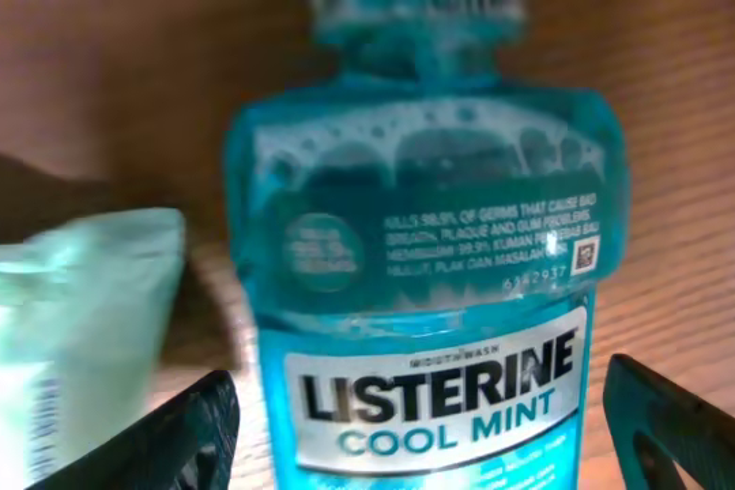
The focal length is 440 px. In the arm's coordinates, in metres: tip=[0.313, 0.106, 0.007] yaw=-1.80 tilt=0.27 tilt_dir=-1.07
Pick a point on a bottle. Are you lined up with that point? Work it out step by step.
Bottle: at (425, 174)
Where the gripper would land: (410, 405)
Offset right in the picture ≈ -0.001 m
Offset up in the picture ≈ 0.051 m
Picture right, in the arm's axes = (cos(yaw), sin(yaw)) = (cos(-1.80), sin(-1.80)) = (-0.227, -0.974)
Picture up, in the arm's axes = (-sin(yaw), cos(yaw)) = (0.974, -0.227)
Move = offset right × picture right + offset up × picture up = -0.001 × (-0.227, -0.974) + 0.051 × (0.974, -0.227) = (0.050, -0.011) m
Target = tip + move = (0.313, 0.106) + (0.050, -0.011) = (0.363, 0.095) m
Length of the move = √(0.050² + (-0.011)²) = 0.051 m
Lined up (within 0.02 m)? 0.051 ≥ 0.02, so no
